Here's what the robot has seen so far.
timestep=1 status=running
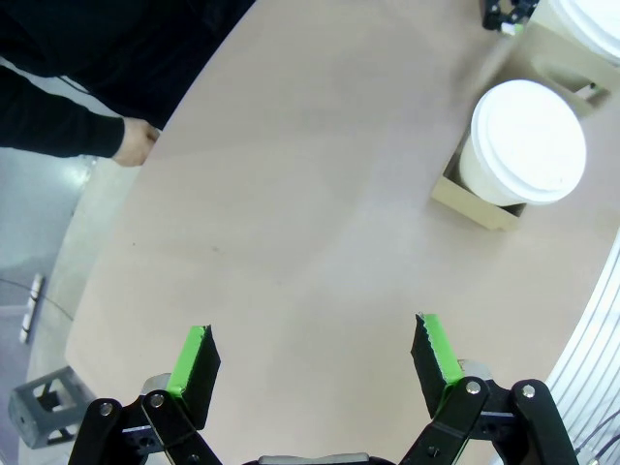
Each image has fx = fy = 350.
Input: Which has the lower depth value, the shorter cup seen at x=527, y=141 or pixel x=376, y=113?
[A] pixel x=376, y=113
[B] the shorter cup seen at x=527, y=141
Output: [B] the shorter cup seen at x=527, y=141
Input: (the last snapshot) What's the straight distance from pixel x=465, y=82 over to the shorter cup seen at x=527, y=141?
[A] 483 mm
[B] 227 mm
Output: [B] 227 mm
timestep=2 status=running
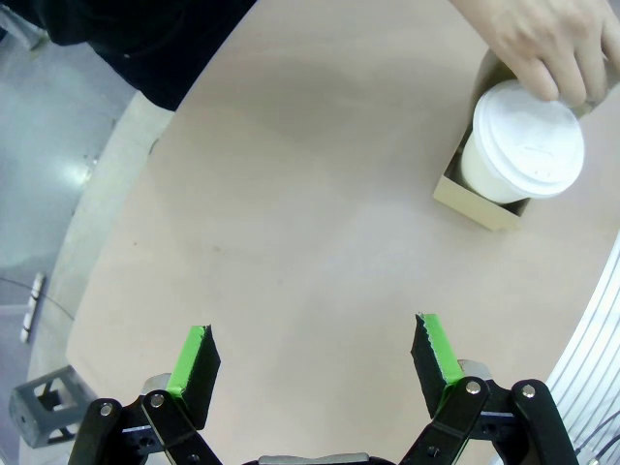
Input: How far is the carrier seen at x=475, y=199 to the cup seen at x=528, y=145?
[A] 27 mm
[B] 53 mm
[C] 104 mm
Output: [C] 104 mm
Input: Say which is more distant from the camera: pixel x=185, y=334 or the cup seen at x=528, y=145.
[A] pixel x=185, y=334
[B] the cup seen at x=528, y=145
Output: [A] pixel x=185, y=334
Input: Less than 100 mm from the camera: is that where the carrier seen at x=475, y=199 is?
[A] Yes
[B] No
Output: [B] No
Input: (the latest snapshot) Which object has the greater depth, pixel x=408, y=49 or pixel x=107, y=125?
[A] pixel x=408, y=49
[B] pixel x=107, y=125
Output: [B] pixel x=107, y=125
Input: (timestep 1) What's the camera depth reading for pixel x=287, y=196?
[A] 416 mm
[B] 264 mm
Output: [A] 416 mm
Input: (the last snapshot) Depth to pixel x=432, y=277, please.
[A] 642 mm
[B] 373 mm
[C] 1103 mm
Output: [B] 373 mm
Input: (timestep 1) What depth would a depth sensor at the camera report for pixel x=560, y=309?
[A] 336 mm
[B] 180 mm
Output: [A] 336 mm
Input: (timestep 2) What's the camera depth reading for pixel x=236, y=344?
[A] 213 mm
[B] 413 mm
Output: [B] 413 mm
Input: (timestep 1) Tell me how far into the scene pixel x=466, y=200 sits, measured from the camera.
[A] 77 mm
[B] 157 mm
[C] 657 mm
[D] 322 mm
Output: [D] 322 mm
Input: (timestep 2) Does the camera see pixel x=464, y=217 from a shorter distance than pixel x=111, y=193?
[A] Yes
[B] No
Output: [A] Yes
